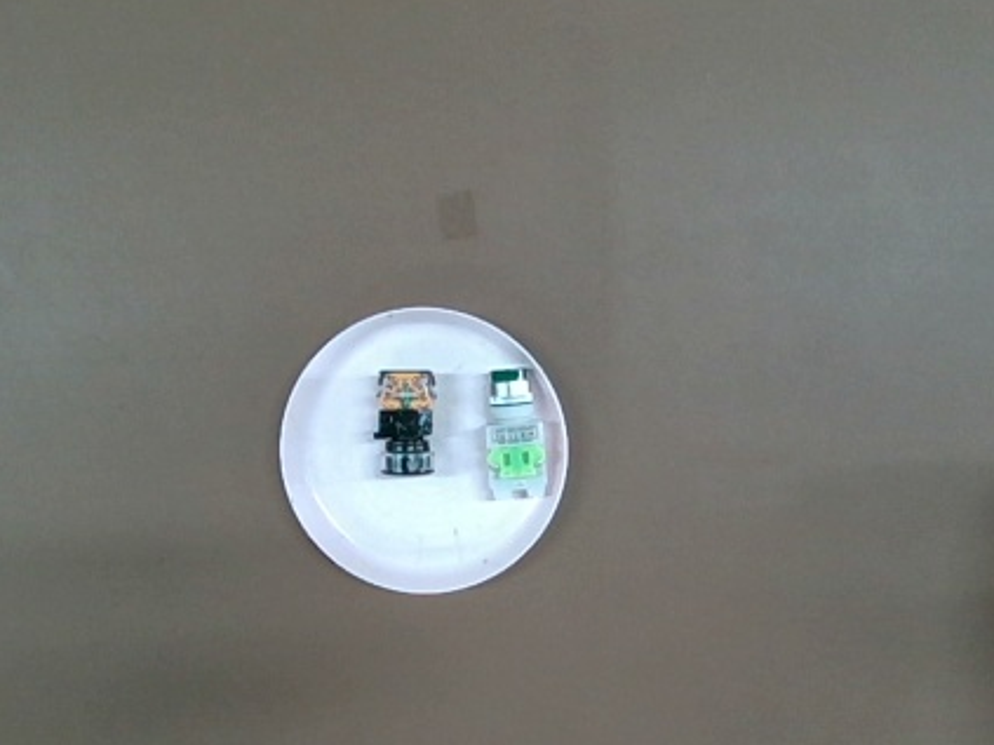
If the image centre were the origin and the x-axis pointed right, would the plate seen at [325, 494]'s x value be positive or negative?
negative
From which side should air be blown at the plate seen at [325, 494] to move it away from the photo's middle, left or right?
right
